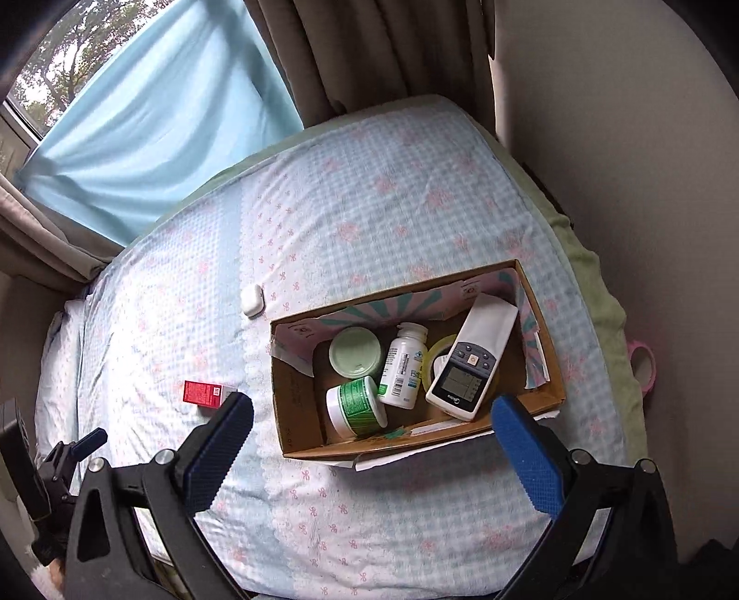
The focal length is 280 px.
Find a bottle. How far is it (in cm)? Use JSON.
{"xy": [401, 374], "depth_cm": 33.8}
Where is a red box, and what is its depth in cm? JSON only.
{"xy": [203, 394], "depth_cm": 41.9}
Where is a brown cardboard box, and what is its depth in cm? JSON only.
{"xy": [306, 432], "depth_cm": 34.3}
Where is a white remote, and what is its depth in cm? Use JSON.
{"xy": [457, 390], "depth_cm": 28.1}
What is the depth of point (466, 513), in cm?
28.7
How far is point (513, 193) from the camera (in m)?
0.417
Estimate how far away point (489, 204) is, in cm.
43.0
